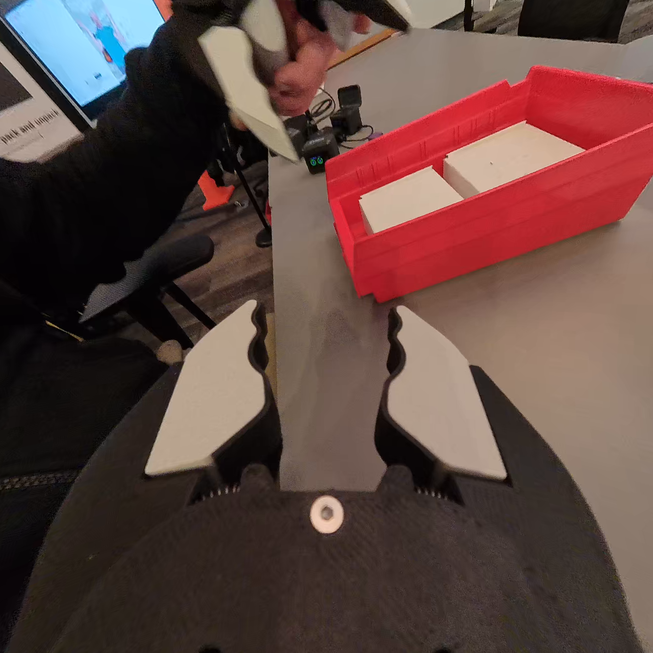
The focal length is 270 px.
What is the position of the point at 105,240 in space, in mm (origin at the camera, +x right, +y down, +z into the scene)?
(-268, -104, 332)

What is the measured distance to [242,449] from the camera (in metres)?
0.065

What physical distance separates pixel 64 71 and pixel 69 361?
4045mm

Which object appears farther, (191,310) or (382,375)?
(191,310)

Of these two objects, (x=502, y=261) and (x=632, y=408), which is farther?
(x=502, y=261)

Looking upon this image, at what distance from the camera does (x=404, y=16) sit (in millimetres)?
165

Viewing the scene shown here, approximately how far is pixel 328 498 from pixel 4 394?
0.260 m

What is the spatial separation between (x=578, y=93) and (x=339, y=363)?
0.389m

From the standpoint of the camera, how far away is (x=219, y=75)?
0.178 metres

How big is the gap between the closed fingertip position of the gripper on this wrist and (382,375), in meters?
0.155

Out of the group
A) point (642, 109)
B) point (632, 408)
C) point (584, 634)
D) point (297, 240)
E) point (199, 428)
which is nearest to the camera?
point (584, 634)

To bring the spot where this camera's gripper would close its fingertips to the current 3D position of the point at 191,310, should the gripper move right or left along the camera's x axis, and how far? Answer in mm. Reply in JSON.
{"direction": "left", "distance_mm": 408}

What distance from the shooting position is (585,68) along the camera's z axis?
49.8 centimetres

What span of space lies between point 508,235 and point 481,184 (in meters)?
0.081

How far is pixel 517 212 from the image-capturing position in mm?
254

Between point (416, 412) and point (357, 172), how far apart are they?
0.408m

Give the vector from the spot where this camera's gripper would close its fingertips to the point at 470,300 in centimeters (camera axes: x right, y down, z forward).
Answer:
(15.3, -1.7, 14.9)

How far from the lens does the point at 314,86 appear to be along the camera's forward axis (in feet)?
0.778

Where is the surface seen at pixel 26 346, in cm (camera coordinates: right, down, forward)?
(-24.5, 1.7, 22.4)

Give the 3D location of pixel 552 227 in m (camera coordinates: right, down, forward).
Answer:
(0.230, -0.100, 0.279)

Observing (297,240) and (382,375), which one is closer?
(382,375)

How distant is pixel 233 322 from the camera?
10.8 cm

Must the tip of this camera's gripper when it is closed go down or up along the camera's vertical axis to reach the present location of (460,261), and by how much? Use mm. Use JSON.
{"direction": "up", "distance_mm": 59}

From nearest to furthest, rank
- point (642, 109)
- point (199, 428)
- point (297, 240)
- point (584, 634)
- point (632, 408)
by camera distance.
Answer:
point (584, 634), point (199, 428), point (632, 408), point (642, 109), point (297, 240)

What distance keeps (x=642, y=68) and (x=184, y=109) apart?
689 mm

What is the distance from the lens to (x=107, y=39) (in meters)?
2.487

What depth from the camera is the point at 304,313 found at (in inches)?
14.48
